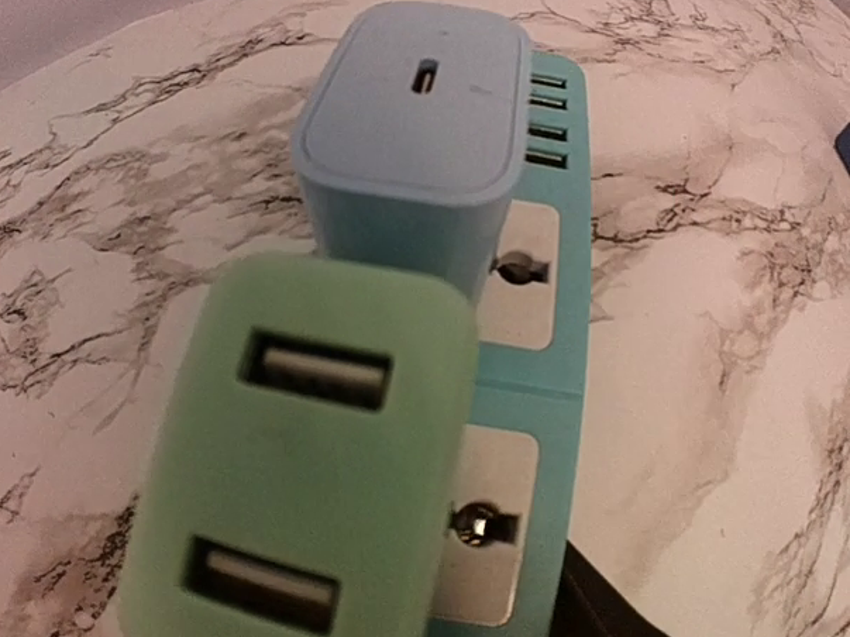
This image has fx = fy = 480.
If this shot were printed on clear film and looked at from the front, would the green plug at pixel (293, 513) appear on the right or left of the teal power strip at pixel (529, 393)?
left
If the photo were mistakenly rotated 180 degrees and then flipped top-to-bottom, which side of centre would the green plug at pixel (293, 513) be on, left or right?
right
Would the teal power strip at pixel (529, 393) lead if the teal power strip at pixel (529, 393) and the light blue plug at pixel (409, 134) got reeled in toward the camera together?
no
